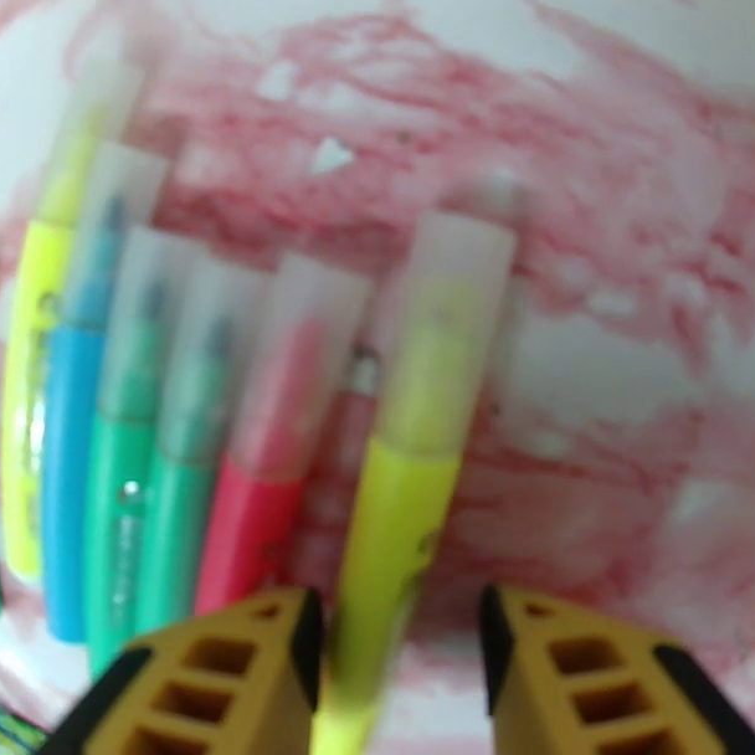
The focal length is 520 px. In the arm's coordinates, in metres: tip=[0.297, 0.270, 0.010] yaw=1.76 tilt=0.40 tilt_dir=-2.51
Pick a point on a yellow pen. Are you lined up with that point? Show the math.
Yellow pen: at (396, 522)
Going straight down, the gripper lands at: (418, 614)
Error right in the image ≈ -0.001 m
Error up in the image ≈ 0.025 m
Image right, in the arm's axes = (cos(yaw), sin(yaw)) = (cos(1.76), sin(1.76)) = (-0.188, 0.982)
Image up, in the arm's axes = (-sin(yaw), cos(yaw)) = (-0.982, -0.188)
Move = error right × image right + error up × image up = -0.001 × (-0.188, 0.982) + 0.025 × (-0.982, -0.188) = (-0.024, -0.006) m
Goal = tip + move = (0.297, 0.270) + (-0.024, -0.006) = (0.273, 0.264) m
Length of the move = √((-0.024)² + (-0.006)²) = 0.025 m
Lined up (within 0.02 m)? 0.025 ≥ 0.02, so no
